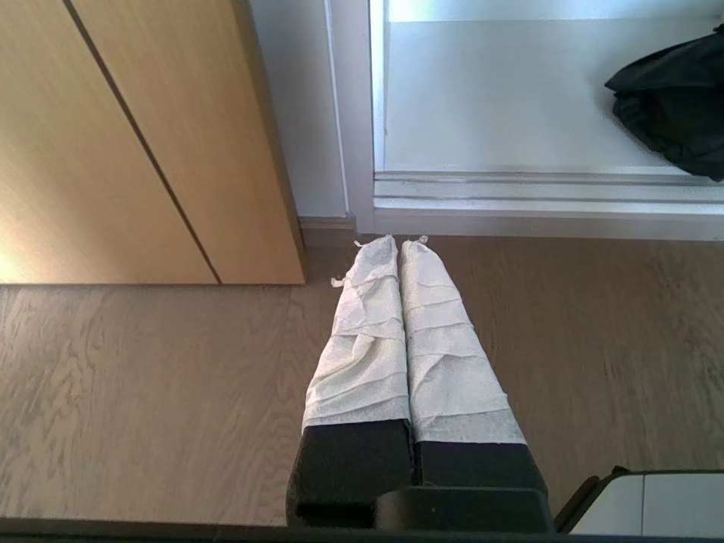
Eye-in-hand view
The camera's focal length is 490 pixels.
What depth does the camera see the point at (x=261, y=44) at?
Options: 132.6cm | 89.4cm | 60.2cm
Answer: 60.2cm
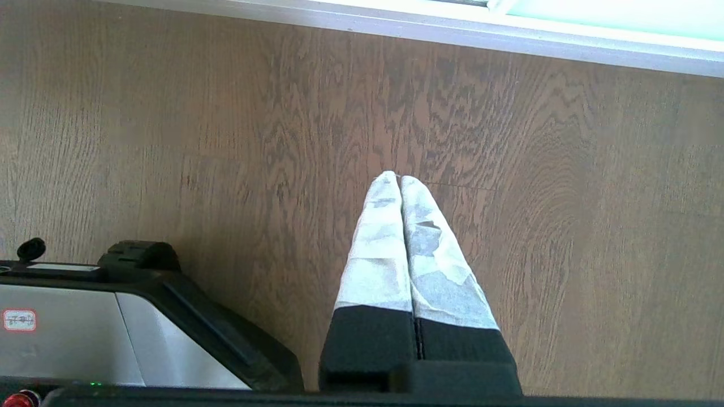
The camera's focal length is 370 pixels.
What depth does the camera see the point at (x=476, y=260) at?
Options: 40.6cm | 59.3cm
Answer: 59.3cm
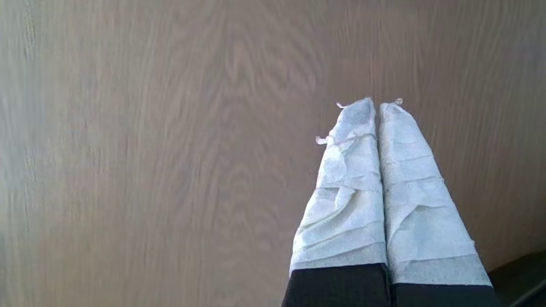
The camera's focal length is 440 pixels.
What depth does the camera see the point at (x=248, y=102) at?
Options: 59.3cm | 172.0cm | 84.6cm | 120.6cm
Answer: 59.3cm
